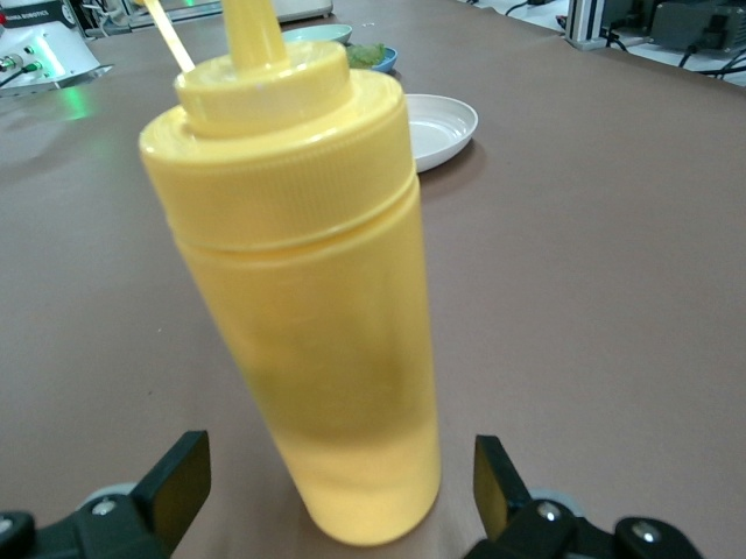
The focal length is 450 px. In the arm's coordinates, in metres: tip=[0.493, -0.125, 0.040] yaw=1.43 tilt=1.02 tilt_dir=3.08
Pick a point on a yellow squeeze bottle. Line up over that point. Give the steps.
Yellow squeeze bottle: at (281, 165)
Spot straight below the gripper: (346, 445)
Error right in the picture ≈ 0.010 m, after correcting for the viewing angle (in raw pixels, the point is left of the landing spot)
Error up in the picture ≈ -0.015 m, after correcting for the viewing angle (in raw pixels, the point is above the landing spot)
Picture right, in the arm's axes = (cos(yaw), sin(yaw)) = (cos(1.43), sin(1.43)) = (0.140, 0.990)
Picture up, in the arm's axes = (-sin(yaw), cos(yaw)) = (-0.990, 0.140)
Move = error right * picture right + error up * picture up = 0.010 * (0.140, 0.990) + (-0.015) * (-0.990, 0.140) = (0.016, 0.008) m
New position = tip + move = (0.493, -0.125) + (0.016, 0.008) = (0.509, -0.117) m
Length of the move = sqrt(0.016^2 + 0.008^2) = 0.018 m
Lined up before the move (within 0.02 m)? 0.018 < 0.02, so yes
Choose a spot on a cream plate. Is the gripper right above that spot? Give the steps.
Cream plate: at (441, 121)
Spot straight below the gripper: (346, 445)
Error right in the picture ≈ 0.086 m
Error up in the picture ≈ 0.412 m
Picture right, in the arm's axes = (cos(yaw), sin(yaw)) = (cos(1.43), sin(1.43)) = (0.140, 0.990)
Picture up, in the arm's axes = (-sin(yaw), cos(yaw)) = (-0.990, 0.140)
Move = error right * picture right + error up * picture up = 0.086 * (0.140, 0.990) + 0.412 * (-0.990, 0.140) = (-0.396, 0.143) m
New position = tip + move = (0.493, -0.125) + (-0.396, 0.143) = (0.097, 0.018) m
Length of the move = sqrt((-0.396)^2 + 0.143^2) = 0.421 m
Lined up (within 0.02 m)? 0.421 >= 0.02, so no
